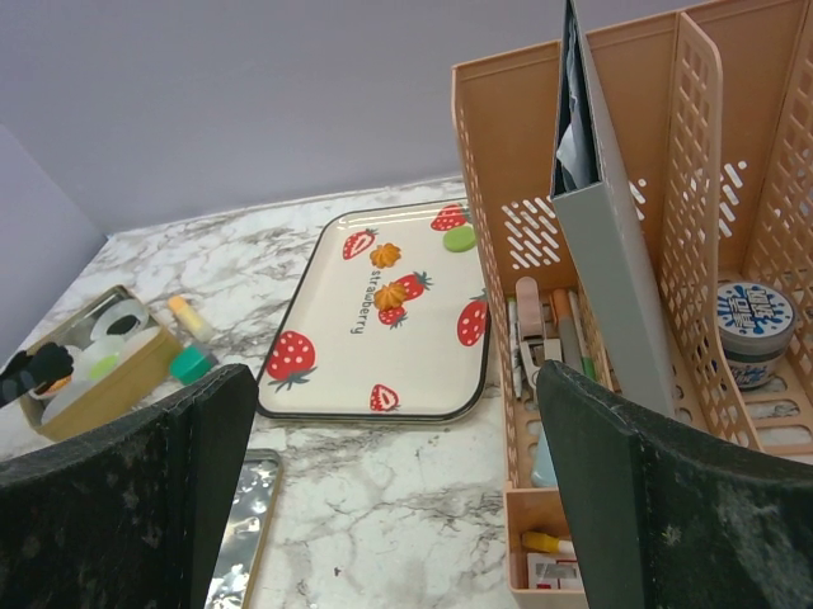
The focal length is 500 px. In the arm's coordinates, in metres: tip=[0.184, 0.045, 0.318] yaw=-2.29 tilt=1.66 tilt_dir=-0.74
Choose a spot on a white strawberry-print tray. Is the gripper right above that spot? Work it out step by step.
White strawberry-print tray: at (346, 360)
Spot straight below the gripper: below the image
Offset right in the image ≈ -0.157 m
Offset up in the image ≈ 0.275 m
Image right, in the arm's axes = (cos(yaw), sin(yaw)) = (cos(-2.29), sin(-2.29)) = (-0.659, -0.752)
Image up, in the arm's axes = (-sin(yaw), cos(yaw)) = (0.752, -0.659)
Move = offset right × image right + offset up × image up = -0.157 × (-0.659, -0.752) + 0.275 × (0.752, -0.659) = (0.310, -0.063) m
New position = tip + move = (0.184, 0.045) + (0.310, -0.063) = (0.494, -0.018) m
Length of the move = √(0.310² + (-0.063)²) = 0.316 m
Lined up (within 0.02 m)? 0.316 ≥ 0.02, so no
